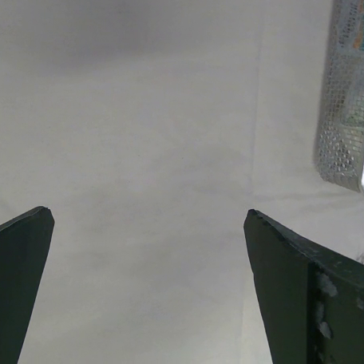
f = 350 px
Question: Advance the TCP 10 inches along its approach direction: would it remain short of the beige cloth at <103, 101>? (yes/no)
Answer: no

Question: My fingers vs the beige cloth at <103, 101>: how far apart, left to right (inches)?
Answer: 1.7 left

